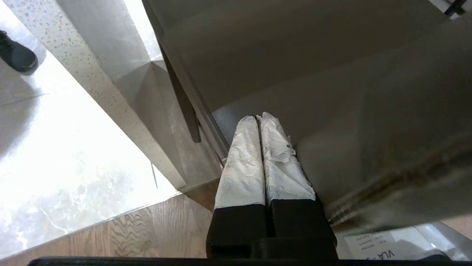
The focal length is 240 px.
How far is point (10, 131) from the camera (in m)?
0.920
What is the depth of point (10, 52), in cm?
103.6
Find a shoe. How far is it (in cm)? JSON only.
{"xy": [14, 55], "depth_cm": 104.1}
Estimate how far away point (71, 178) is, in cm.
83.5
